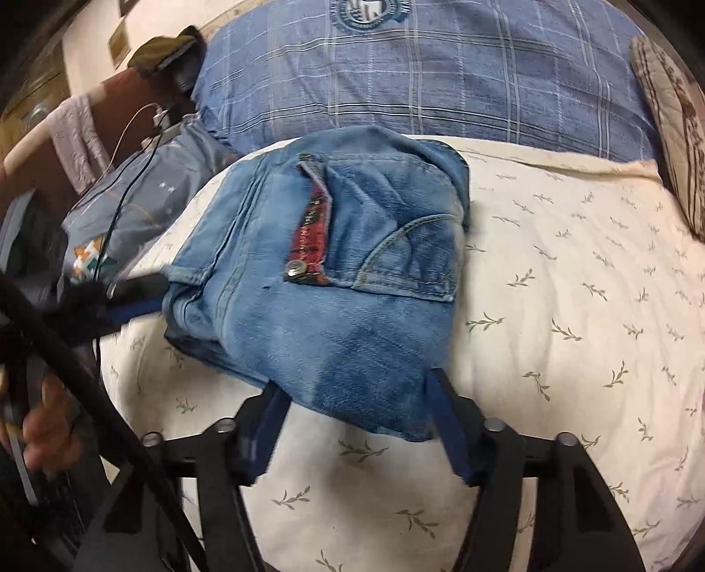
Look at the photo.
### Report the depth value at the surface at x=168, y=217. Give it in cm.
Approximately 41.7cm.

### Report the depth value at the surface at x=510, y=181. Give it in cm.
Approximately 26.7cm.

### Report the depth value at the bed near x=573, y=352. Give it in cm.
Approximately 13.3cm.

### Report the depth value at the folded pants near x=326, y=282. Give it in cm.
Approximately 12.2cm.

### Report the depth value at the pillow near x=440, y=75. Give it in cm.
Approximately 29.4cm.

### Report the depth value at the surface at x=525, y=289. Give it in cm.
Approximately 16.8cm.

